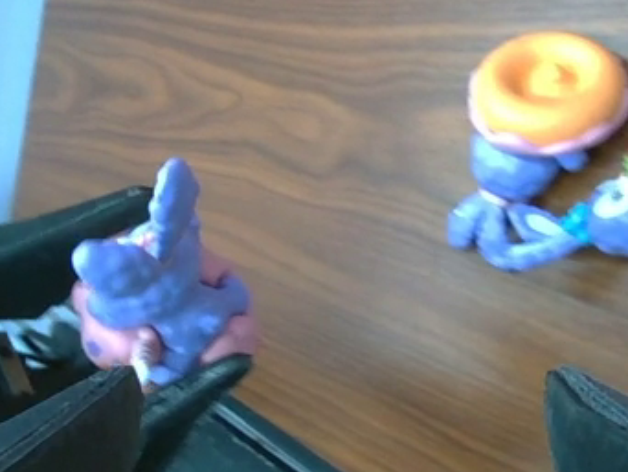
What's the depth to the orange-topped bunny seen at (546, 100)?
Looks like 27.5 centimeters.
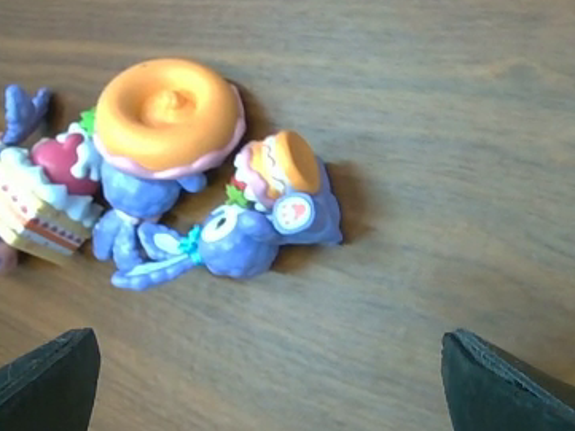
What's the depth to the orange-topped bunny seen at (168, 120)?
Looks like 25.2 centimeters.
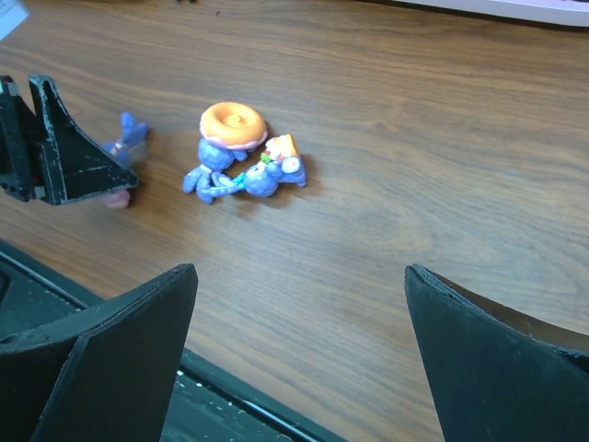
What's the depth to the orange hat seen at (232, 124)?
Looks like 33.0 centimeters.
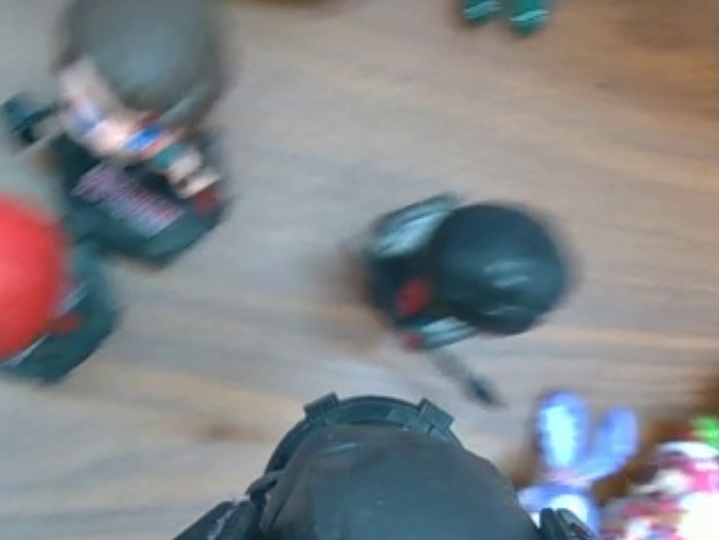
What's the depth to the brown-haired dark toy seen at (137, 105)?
Looks like 23.0 centimeters.
